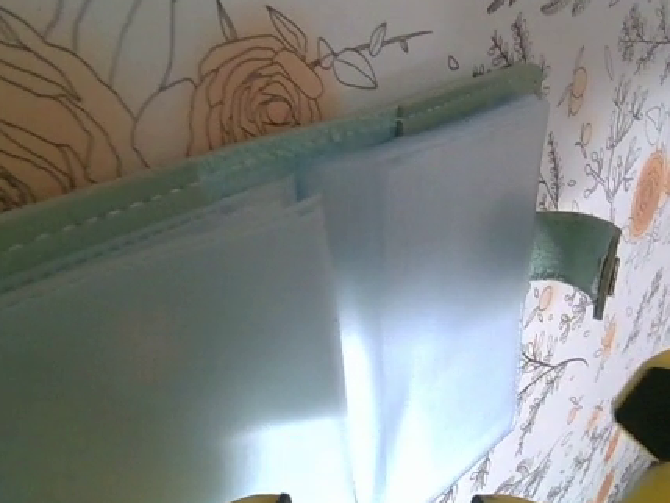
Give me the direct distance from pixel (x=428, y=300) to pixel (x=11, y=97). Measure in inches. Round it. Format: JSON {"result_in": 3}
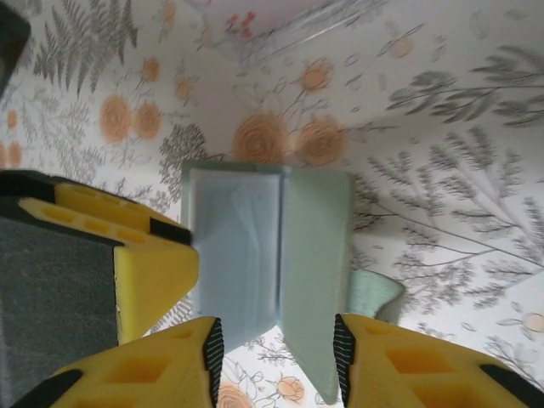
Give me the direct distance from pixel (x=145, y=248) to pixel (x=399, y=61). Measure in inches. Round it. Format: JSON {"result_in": 6}
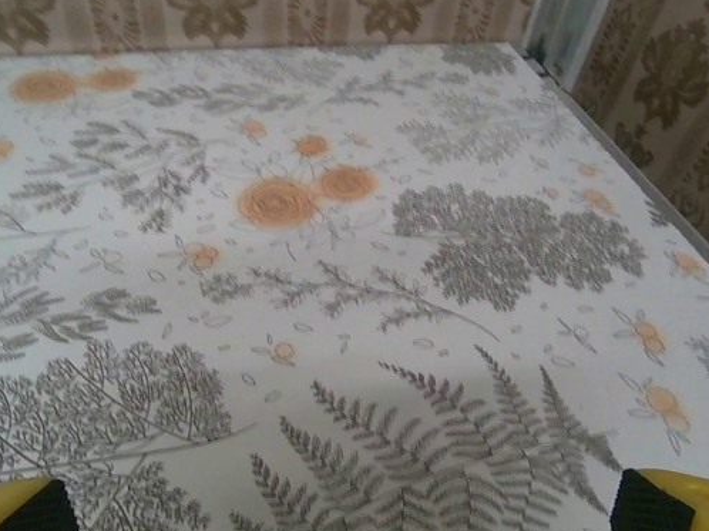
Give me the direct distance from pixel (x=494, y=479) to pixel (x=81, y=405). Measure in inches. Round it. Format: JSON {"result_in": 6}
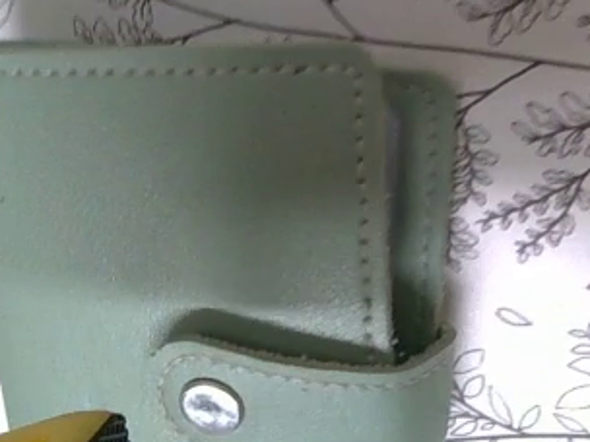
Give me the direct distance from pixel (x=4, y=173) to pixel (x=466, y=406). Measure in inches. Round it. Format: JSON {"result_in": 3}
